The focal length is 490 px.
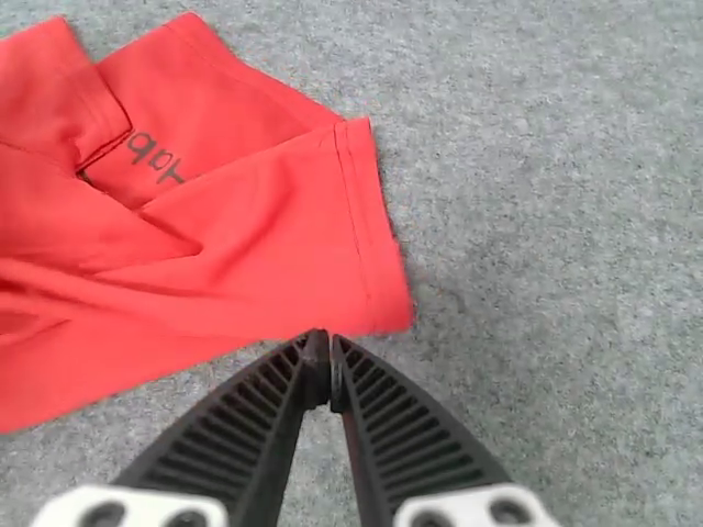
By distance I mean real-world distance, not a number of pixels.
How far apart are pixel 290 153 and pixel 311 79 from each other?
0.06 meters

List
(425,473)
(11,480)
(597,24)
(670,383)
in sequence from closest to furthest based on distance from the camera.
(425,473)
(11,480)
(670,383)
(597,24)

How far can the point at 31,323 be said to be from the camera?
0.702 feet

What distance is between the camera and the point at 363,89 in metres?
0.29

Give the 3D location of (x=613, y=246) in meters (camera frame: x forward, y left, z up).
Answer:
(0.258, -0.130, 0.009)

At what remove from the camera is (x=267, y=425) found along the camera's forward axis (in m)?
0.10

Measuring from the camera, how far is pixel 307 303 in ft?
0.76

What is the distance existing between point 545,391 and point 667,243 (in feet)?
0.36

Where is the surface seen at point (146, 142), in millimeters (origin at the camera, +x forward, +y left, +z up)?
(259, 112, 63)

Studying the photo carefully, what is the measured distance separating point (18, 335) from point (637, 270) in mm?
291

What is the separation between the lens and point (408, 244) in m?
0.25

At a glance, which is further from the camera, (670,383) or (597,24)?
(597,24)

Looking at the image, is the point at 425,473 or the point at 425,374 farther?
the point at 425,374

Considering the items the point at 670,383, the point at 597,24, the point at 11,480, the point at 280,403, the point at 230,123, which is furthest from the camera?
the point at 597,24

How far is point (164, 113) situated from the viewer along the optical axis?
0.874 feet

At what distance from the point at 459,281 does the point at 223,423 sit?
0.17m

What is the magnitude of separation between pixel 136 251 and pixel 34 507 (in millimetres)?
112

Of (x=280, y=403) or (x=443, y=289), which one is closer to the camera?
(x=280, y=403)

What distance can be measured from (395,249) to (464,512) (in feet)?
0.58

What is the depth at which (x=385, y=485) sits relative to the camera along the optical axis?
82 mm

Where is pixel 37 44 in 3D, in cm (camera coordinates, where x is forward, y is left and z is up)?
(27.2, 17.9, 12.1)

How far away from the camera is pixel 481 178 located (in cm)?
27.0

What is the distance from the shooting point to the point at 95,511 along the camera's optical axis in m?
0.07
